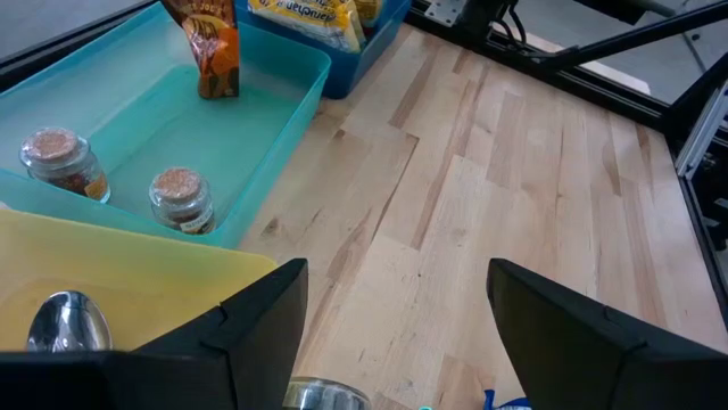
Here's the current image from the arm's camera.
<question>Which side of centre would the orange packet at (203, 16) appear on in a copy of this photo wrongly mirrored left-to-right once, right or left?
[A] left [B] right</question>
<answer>B</answer>
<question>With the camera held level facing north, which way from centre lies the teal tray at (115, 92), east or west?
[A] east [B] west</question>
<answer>B</answer>
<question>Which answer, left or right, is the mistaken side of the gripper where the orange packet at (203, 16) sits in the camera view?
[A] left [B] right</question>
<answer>B</answer>
